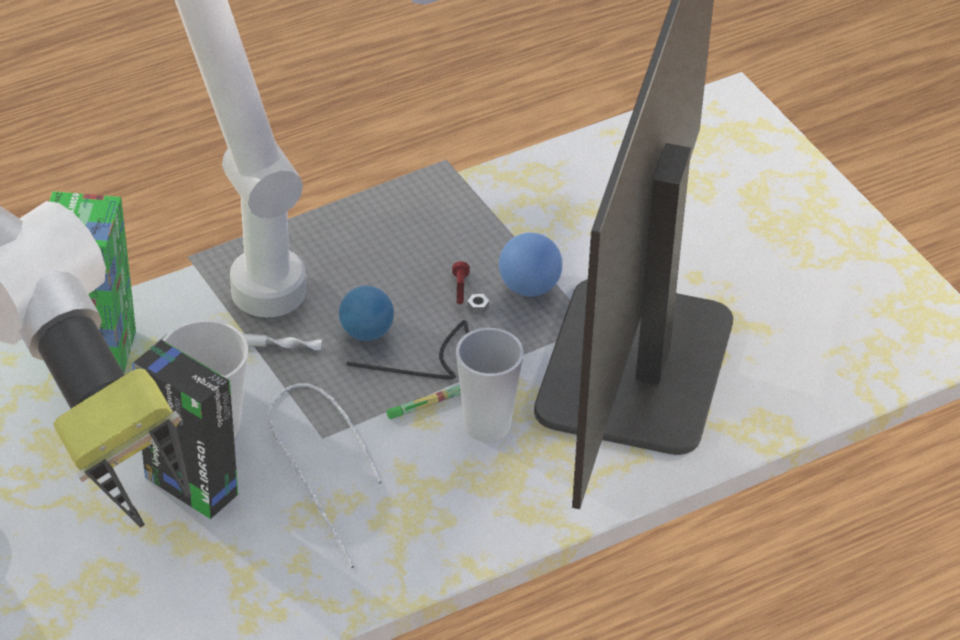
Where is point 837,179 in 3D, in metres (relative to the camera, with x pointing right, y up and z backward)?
(0.396, 0.155, -2.757)

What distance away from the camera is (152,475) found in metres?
2.41

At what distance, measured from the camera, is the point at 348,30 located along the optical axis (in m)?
4.05

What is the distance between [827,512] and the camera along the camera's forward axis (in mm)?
3334

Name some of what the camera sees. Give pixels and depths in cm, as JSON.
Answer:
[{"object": "cup", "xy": [488, 381], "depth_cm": 239.4}]

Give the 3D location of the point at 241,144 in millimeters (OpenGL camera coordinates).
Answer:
(-232, 171, -2427)

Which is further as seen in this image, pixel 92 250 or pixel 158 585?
pixel 158 585

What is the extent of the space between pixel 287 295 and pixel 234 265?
6.9 centimetres

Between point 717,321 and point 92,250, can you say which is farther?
point 717,321

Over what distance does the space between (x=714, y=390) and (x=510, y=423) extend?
21.4cm

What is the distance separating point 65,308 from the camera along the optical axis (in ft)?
6.73

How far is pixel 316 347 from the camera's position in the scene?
2.55 meters

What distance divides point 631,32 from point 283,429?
5.725ft

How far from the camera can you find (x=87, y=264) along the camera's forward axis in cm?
209.6

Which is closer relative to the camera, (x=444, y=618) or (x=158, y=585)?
(x=158, y=585)

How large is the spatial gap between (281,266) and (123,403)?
1.858ft

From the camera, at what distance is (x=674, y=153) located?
2.35m

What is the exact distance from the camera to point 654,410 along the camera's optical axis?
2489mm
